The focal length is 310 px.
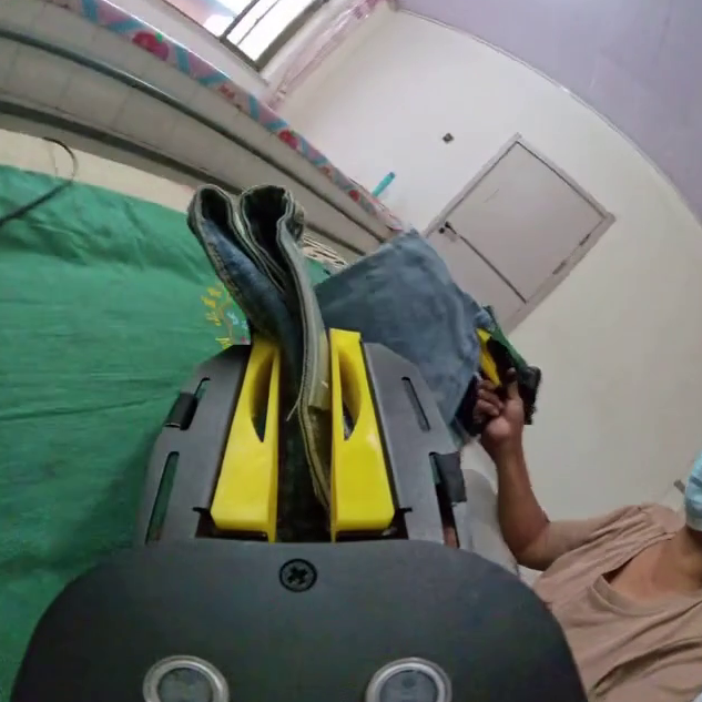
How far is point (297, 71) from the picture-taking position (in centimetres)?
262.6

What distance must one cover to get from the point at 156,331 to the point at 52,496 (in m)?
0.238

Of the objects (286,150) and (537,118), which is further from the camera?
(537,118)

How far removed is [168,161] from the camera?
1011 millimetres

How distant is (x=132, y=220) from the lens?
41.8 centimetres

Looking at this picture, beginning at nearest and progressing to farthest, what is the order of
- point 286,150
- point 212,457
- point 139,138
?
point 212,457
point 139,138
point 286,150

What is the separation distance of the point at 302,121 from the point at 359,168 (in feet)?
3.381

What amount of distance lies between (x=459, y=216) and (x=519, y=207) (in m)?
0.565

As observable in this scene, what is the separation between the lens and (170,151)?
0.986m

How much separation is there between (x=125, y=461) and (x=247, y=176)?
1526 millimetres

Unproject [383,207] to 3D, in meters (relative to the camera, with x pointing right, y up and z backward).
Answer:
(0.305, 1.244, -2.578)

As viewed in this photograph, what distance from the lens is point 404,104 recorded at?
2665 millimetres

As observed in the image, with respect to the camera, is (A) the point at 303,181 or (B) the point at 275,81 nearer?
(A) the point at 303,181

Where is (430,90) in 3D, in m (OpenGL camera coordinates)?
(0.934, 2.685, -2.554)

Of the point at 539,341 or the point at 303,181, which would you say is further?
the point at 539,341

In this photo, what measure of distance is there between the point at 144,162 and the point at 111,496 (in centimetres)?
128.2

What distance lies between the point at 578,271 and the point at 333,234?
81.98 inches

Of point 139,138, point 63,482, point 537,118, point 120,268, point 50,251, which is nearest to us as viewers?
point 63,482

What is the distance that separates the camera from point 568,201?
2265mm

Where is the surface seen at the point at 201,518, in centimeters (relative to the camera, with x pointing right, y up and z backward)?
(-3.2, -3.8, -5.9)

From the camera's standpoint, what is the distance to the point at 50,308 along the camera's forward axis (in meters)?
0.232

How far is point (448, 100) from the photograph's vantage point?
8.252ft

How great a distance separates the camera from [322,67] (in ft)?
8.915
